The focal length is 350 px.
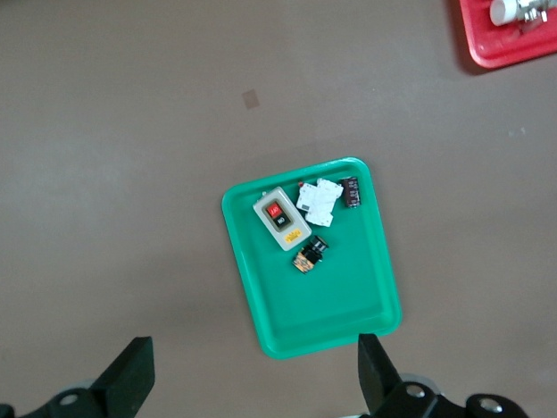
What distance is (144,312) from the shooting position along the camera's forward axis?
2.145 ft

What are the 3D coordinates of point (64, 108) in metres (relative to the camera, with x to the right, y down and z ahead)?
(-0.377, -0.177, 0.606)

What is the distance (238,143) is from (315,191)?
0.160 metres

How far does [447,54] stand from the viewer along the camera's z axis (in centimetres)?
58.9

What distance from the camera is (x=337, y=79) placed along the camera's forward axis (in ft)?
1.955

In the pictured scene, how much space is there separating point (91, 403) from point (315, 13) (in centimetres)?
62.8

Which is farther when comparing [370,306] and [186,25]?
[370,306]

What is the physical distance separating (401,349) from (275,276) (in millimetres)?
283

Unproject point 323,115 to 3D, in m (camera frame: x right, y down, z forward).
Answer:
(0.079, -0.163, 0.604)

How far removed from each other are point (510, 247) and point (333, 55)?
474 mm

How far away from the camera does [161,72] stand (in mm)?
596

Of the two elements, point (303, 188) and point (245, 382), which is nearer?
point (303, 188)

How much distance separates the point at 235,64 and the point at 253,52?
1.46 inches

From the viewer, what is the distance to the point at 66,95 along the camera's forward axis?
1.978 ft

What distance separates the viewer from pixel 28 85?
0.601 m

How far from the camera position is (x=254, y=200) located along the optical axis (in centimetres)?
61.5

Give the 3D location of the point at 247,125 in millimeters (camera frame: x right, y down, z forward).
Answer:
(-54, -146, 607)

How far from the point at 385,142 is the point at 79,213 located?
56.7cm

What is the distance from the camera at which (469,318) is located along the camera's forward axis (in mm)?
651

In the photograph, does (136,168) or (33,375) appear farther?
(33,375)

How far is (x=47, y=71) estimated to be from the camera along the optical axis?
0.598 meters
